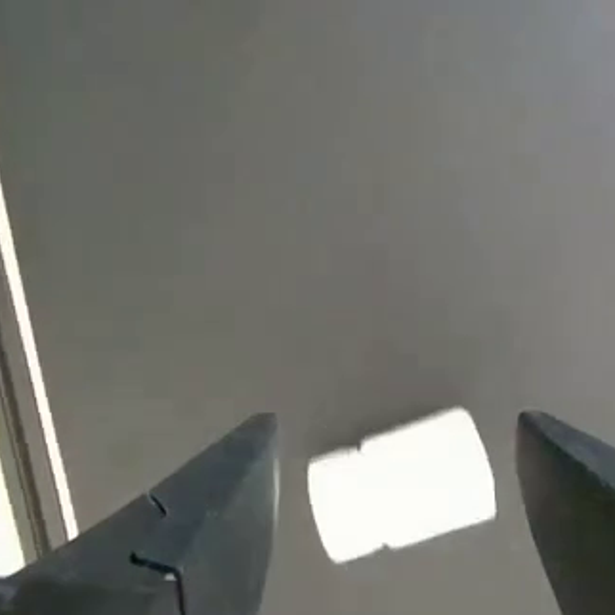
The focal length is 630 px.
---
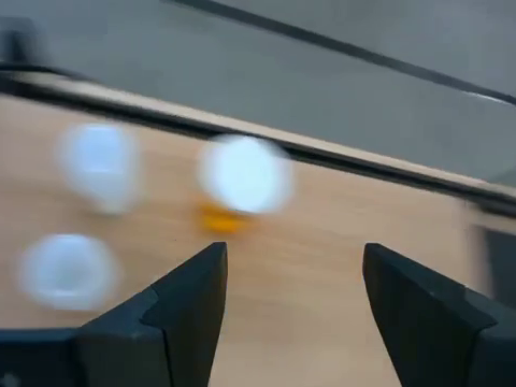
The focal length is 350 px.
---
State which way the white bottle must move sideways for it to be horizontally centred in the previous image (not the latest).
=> left
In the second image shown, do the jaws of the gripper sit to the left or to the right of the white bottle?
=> right
